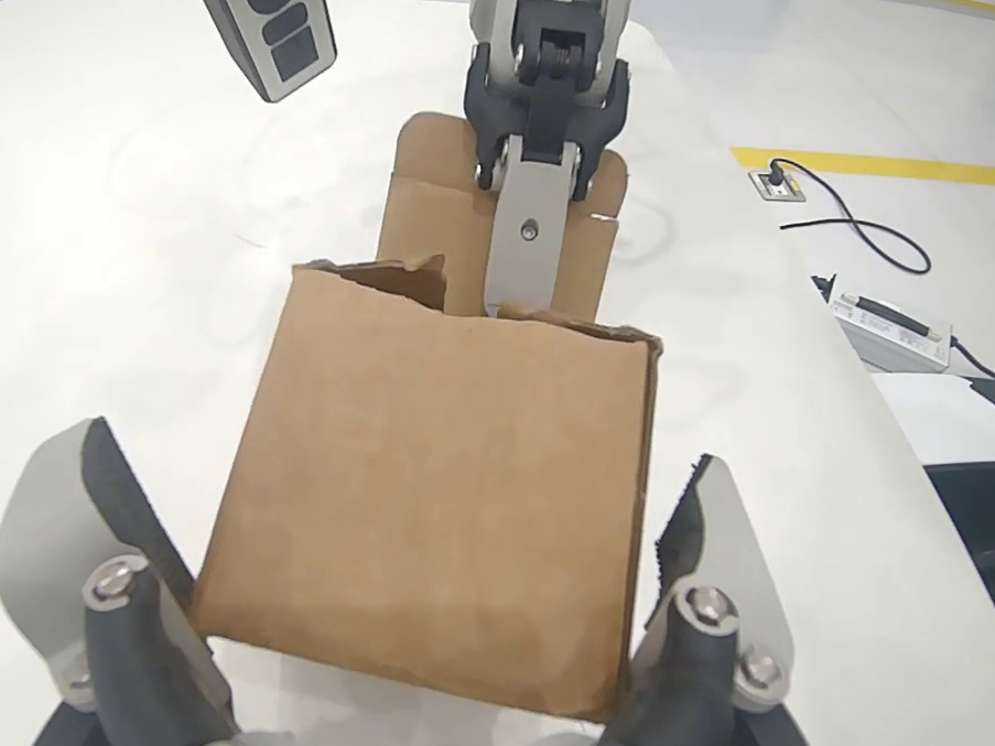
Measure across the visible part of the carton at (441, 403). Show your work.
Actual span ≈ 8.3 cm
Endpoints: (267, 361), (648, 454)
Apparent span = √((648 - 267)² + (454 - 361)²) = 392 px
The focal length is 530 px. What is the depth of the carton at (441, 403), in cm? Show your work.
Depth = focal length · actual span / apparent span = 530 · 8.3 / 392 = 11.2 cm
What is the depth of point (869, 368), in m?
1.021
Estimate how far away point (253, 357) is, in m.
0.227
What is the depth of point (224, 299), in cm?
24.5
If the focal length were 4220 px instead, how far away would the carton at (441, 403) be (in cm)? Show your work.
Depth = focal length · actual span / apparent span = 4220 · 8.3 / 392 = 89.4 cm
